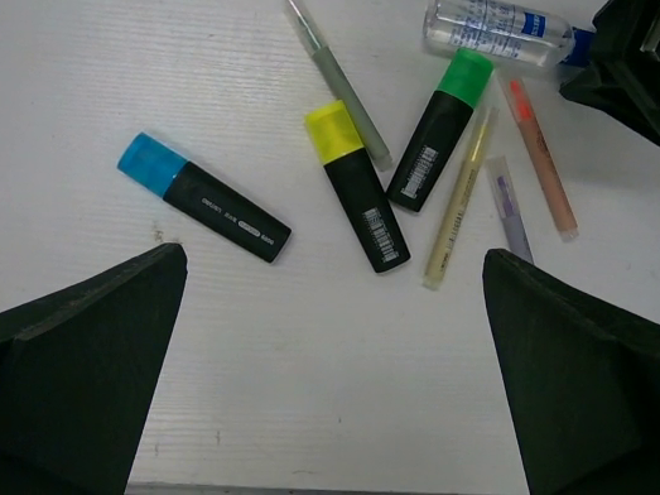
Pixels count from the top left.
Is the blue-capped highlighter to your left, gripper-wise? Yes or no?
yes
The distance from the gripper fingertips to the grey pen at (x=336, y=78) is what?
Approximately 17.8 centimetres.
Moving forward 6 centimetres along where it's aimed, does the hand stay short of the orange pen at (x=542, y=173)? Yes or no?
yes
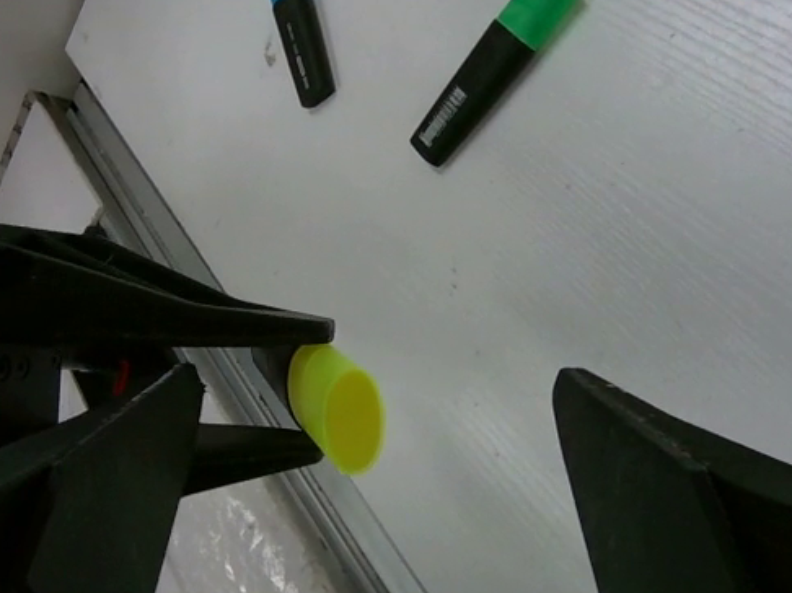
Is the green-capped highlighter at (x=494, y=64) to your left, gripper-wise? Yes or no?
no
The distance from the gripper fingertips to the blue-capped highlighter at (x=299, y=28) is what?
Approximately 30.6 centimetres.
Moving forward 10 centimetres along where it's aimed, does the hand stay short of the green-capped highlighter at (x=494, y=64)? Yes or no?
yes
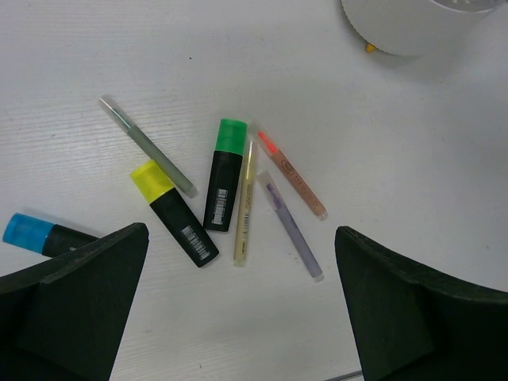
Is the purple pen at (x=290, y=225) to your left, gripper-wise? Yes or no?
no
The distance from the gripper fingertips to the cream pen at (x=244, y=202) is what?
Approximately 14.3 centimetres.
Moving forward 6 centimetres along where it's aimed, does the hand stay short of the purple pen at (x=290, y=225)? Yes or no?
yes
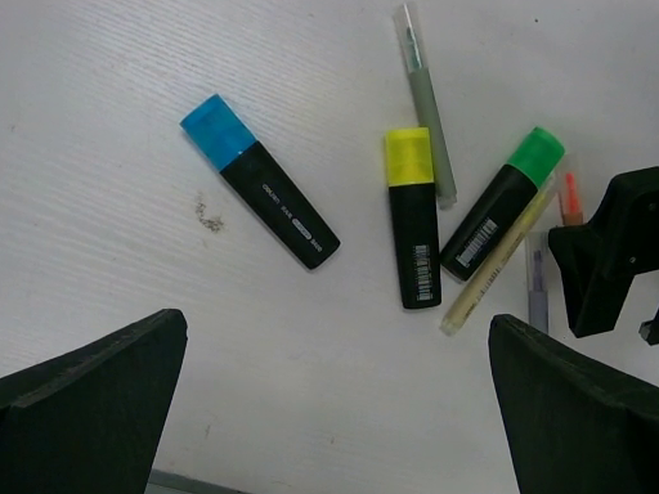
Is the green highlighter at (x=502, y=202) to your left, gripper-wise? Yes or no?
no
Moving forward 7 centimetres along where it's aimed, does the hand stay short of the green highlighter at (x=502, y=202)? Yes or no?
yes
